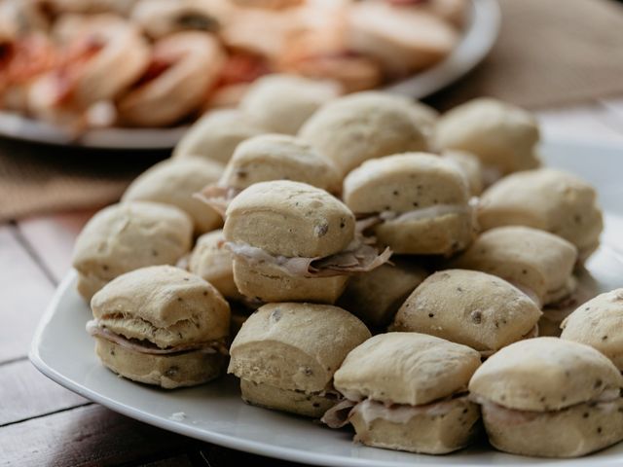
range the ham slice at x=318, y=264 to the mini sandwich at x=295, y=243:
1cm
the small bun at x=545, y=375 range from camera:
49cm
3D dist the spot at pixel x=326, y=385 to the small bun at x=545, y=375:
8cm
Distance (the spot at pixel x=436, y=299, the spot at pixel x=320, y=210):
5cm
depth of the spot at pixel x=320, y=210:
55cm
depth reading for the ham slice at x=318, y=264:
55cm
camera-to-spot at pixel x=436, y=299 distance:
55cm
